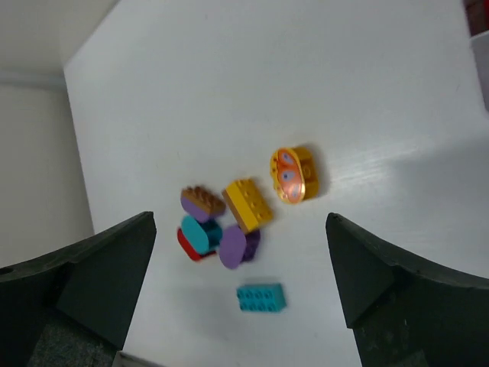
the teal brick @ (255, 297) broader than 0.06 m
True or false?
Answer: False.
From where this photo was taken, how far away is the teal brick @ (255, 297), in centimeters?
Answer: Approximately 38.5 cm.
